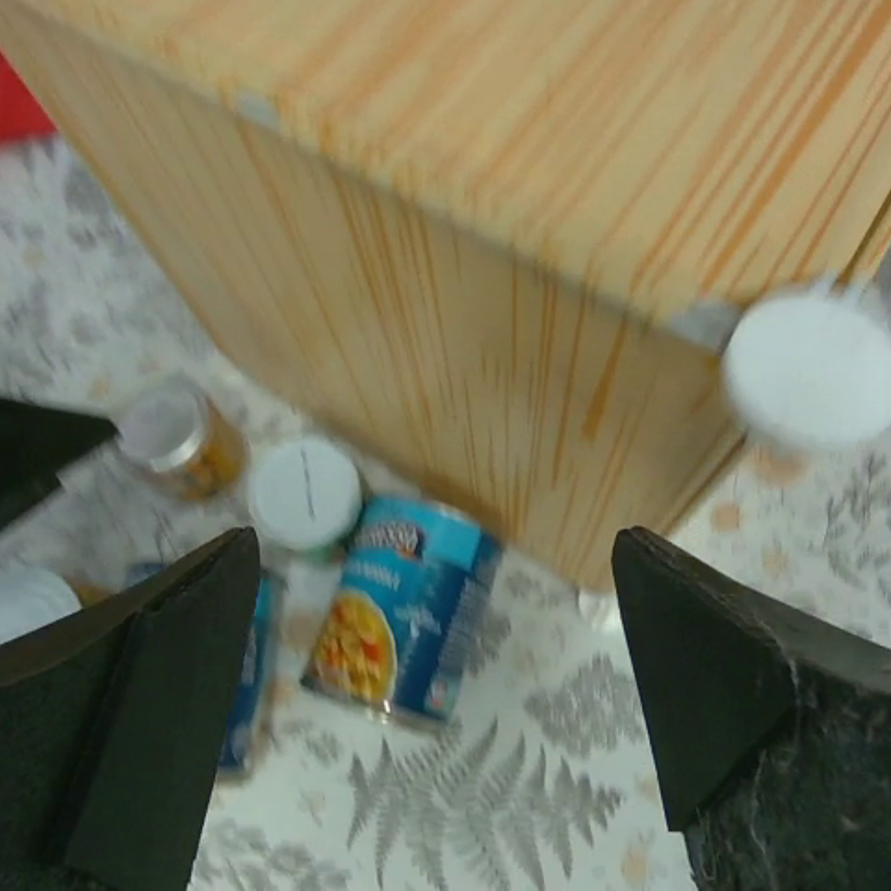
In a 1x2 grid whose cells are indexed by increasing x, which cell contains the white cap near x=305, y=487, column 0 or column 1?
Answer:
column 0
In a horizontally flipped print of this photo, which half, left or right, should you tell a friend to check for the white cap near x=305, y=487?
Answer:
right
